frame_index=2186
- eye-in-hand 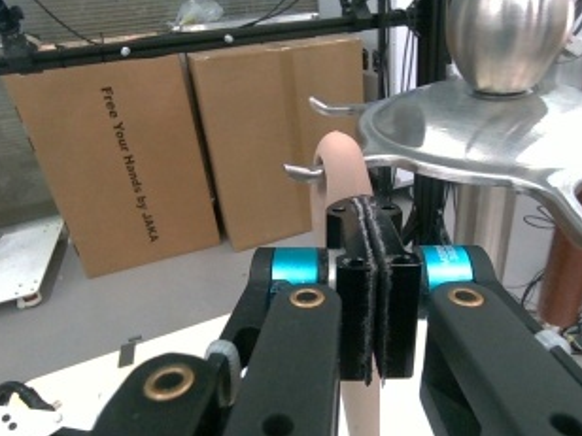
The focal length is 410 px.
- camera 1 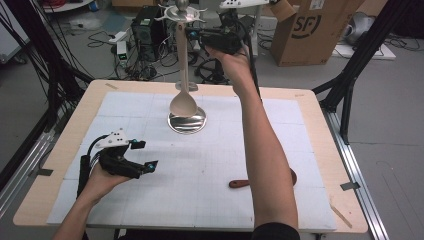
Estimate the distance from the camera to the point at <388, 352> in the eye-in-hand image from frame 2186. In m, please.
0.08 m
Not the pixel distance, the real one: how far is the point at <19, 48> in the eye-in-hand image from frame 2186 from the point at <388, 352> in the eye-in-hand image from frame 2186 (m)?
1.10 m
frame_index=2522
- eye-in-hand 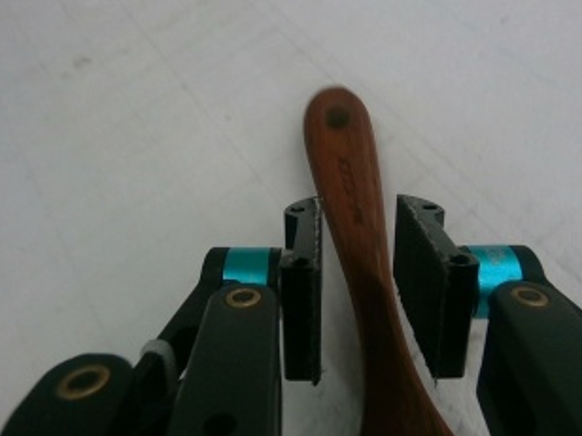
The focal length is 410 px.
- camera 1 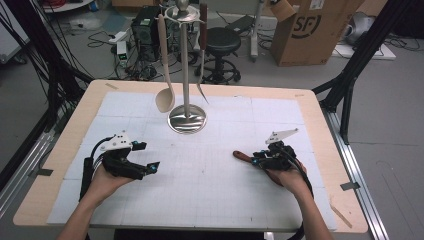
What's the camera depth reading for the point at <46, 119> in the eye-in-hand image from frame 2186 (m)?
1.61 m
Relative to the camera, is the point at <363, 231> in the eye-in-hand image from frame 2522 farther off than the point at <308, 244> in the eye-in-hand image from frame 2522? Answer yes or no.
yes
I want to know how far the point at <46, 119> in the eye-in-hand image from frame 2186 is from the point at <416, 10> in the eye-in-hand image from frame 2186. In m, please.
1.39 m
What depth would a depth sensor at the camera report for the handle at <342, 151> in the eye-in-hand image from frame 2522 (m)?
0.12 m
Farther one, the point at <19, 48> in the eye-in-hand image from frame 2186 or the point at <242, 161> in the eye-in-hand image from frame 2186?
the point at <242, 161> in the eye-in-hand image from frame 2186
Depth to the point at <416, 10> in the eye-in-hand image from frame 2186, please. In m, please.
1.15 m
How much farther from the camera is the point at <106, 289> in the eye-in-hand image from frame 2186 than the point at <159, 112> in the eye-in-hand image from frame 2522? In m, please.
1.66 m
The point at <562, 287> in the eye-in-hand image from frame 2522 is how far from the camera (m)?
0.11 m
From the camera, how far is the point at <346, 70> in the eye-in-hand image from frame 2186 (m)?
1.84 m
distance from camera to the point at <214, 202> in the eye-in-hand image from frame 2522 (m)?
0.15 m
